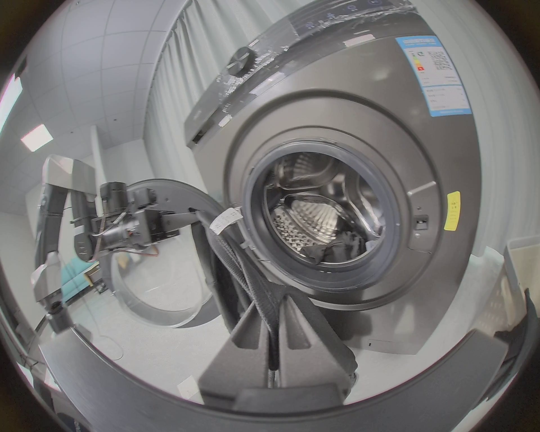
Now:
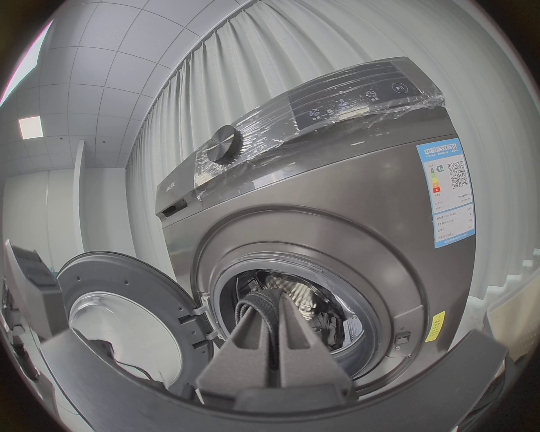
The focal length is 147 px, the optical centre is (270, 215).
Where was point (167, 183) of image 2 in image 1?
[193, 113]
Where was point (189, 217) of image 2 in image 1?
[217, 133]
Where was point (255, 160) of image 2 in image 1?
[269, 65]
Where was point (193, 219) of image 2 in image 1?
[222, 132]
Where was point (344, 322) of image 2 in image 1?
[366, 240]
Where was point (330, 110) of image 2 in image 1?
[321, 20]
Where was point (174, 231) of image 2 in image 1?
[204, 151]
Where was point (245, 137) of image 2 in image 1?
[257, 52]
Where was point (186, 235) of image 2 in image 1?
[217, 150]
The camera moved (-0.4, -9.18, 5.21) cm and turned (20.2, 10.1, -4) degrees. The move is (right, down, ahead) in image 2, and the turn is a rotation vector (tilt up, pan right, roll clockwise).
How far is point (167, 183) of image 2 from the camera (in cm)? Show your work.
Same point in image 1: (193, 113)
Lens distortion: too large to triangulate
Estimated depth ≈ 30.5 cm
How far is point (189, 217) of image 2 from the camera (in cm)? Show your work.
Same point in image 1: (217, 133)
Lens distortion: too large to triangulate
Estimated depth ≈ 26.5 cm
